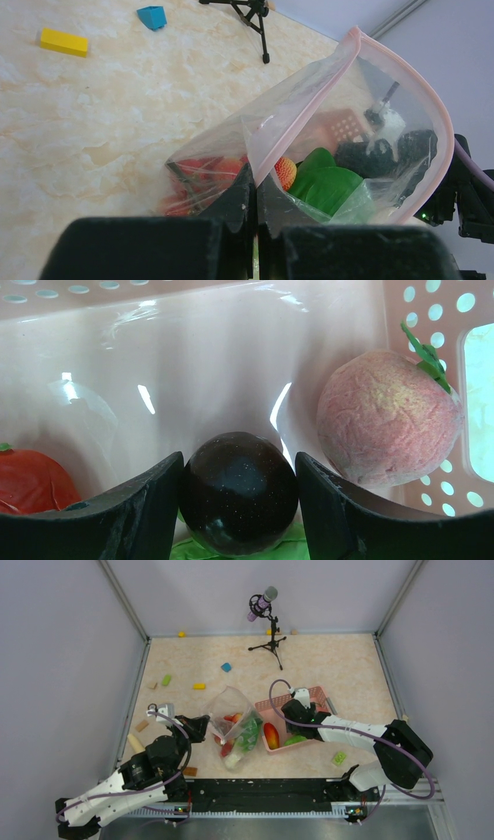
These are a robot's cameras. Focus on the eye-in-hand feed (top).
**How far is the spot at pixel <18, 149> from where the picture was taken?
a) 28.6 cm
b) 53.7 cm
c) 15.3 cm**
a)

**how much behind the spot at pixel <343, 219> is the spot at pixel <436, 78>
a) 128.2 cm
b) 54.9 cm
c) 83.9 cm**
b)

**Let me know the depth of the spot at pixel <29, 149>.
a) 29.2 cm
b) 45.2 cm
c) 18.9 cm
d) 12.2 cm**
a)

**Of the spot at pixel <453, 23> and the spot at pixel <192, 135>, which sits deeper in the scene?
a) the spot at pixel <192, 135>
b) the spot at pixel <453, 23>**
b)

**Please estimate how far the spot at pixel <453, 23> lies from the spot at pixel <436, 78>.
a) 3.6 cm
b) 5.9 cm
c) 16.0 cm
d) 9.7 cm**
c)

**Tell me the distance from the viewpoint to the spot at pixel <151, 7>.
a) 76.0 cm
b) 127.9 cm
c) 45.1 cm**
c)

